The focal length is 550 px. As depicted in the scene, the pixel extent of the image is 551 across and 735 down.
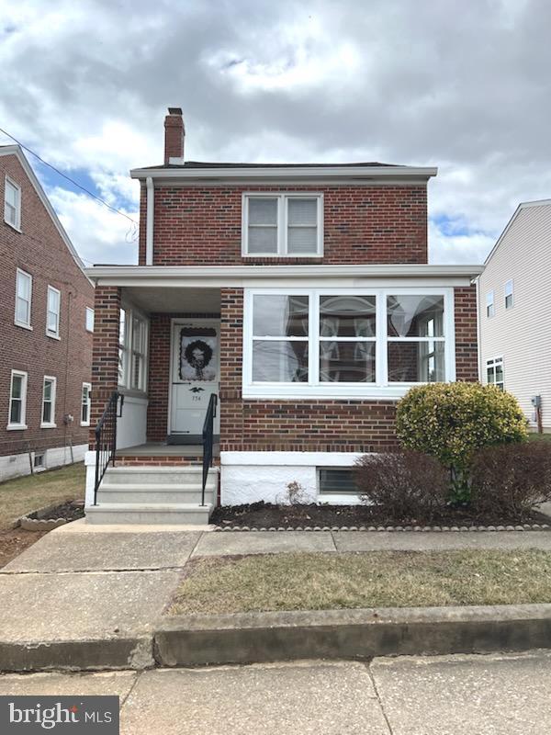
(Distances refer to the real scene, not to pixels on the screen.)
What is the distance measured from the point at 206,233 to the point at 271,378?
3925 millimetres

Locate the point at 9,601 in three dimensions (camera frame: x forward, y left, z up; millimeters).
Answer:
(4387, 2134, -1876)

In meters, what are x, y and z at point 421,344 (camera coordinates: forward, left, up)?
(8.12, -2.16, 0.35)

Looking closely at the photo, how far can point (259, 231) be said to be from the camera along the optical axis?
422 inches

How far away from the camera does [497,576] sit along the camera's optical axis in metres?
4.65

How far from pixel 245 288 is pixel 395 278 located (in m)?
2.22

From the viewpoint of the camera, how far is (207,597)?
167 inches

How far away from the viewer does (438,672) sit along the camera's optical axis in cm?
345

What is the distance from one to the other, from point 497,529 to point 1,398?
14348 millimetres

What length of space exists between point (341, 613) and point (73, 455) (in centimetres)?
1961

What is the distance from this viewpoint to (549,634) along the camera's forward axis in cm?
378

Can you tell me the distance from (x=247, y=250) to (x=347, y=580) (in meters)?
7.35

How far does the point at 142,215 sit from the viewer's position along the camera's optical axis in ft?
35.5

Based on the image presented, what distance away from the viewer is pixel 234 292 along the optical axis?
8148mm

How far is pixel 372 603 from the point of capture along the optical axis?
4.03 meters

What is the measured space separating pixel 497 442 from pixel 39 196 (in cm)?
1718

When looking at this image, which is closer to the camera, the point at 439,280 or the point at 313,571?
the point at 313,571

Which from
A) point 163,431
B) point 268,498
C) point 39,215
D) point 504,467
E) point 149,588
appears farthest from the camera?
point 39,215

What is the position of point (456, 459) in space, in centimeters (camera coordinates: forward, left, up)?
(695, -231, -117)

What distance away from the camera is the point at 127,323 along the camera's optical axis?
8875 mm

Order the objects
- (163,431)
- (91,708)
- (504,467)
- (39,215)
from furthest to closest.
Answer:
(39,215), (163,431), (504,467), (91,708)

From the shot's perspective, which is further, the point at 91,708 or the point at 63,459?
the point at 63,459

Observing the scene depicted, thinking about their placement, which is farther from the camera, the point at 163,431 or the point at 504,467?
the point at 163,431
